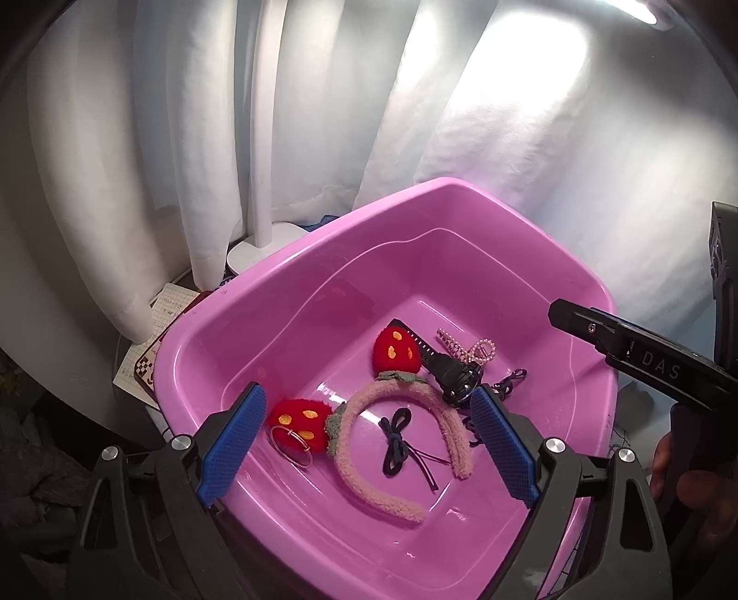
### Depth reading at the surface at column 540, row 110? [m]
Maybe 0.189 meters.

### how far is it the surface at column 492, row 270 to the black watch near column 455, row 376
[m]
My estimate is 0.144 meters.

### Say how far the surface at column 230, row 197 is from the surface at column 280, row 396. [m]
I'd say 0.241 meters.

### Tell me the distance from the viewpoint to the pink plastic tub near column 258, row 296. [m]
Approximately 0.162 meters.

